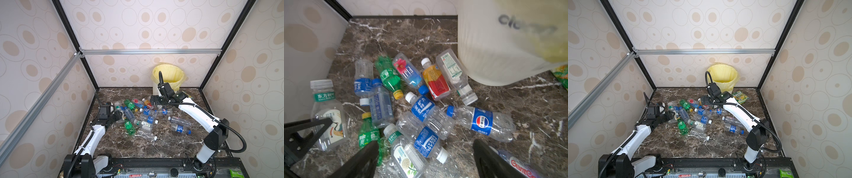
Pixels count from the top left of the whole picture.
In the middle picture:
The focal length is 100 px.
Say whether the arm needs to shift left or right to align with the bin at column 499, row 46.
Looks like right.
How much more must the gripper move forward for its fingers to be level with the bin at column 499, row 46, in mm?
Around 91 millimeters forward.
